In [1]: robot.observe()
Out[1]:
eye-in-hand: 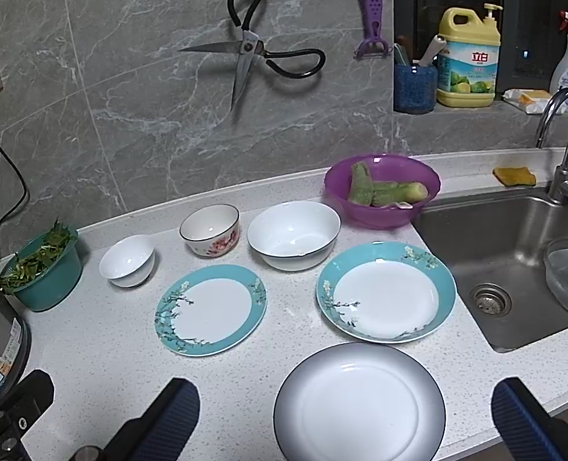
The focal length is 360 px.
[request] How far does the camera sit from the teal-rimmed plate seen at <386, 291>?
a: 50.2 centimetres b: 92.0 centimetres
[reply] a: 50.2 centimetres
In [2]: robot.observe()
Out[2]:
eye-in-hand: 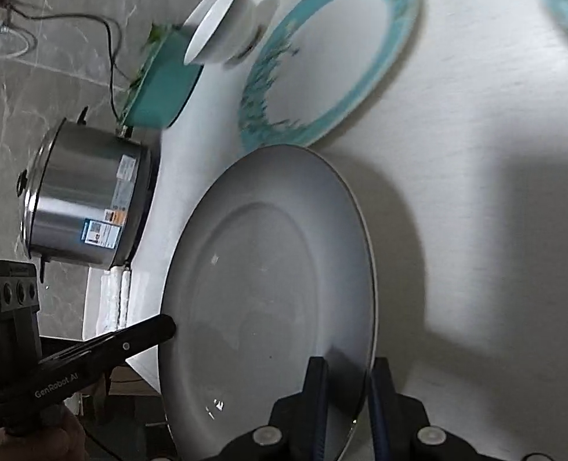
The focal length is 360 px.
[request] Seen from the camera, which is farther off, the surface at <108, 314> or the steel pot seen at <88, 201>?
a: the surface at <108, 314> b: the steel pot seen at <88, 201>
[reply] a: the surface at <108, 314>
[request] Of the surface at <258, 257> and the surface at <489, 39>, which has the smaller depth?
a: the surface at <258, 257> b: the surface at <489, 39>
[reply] b: the surface at <489, 39>
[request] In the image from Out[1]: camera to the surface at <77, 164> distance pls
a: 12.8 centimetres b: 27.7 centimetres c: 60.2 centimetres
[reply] c: 60.2 centimetres
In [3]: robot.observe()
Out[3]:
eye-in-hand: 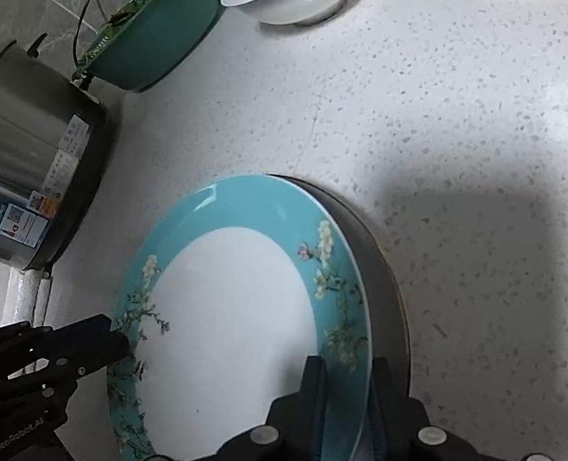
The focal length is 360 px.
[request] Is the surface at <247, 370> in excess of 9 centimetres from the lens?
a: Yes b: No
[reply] a: Yes
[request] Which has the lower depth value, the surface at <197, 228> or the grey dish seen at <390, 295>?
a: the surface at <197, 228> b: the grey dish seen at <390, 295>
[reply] b: the grey dish seen at <390, 295>
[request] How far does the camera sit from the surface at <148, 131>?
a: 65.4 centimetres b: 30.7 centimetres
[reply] b: 30.7 centimetres
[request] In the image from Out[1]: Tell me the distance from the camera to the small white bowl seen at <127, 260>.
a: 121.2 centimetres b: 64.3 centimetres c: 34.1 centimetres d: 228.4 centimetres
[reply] b: 64.3 centimetres
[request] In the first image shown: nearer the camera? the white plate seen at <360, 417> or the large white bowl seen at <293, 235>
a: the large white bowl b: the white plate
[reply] b: the white plate
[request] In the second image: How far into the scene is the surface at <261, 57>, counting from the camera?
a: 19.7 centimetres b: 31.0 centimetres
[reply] b: 31.0 centimetres
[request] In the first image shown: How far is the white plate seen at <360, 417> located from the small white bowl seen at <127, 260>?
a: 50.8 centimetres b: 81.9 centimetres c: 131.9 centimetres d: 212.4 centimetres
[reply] a: 50.8 centimetres
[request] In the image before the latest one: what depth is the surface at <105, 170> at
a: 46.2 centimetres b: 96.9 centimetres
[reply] a: 46.2 centimetres
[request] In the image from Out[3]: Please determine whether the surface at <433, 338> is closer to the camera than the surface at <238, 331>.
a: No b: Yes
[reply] b: Yes
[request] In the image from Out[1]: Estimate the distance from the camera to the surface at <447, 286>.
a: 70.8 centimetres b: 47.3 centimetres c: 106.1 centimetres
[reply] b: 47.3 centimetres
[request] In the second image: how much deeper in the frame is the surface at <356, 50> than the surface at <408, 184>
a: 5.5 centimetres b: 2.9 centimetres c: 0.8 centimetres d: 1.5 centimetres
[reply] a: 5.5 centimetres
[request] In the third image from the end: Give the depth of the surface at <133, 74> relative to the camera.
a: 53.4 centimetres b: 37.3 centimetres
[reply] a: 53.4 centimetres
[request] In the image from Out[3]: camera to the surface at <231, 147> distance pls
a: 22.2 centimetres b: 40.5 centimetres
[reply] a: 22.2 centimetres
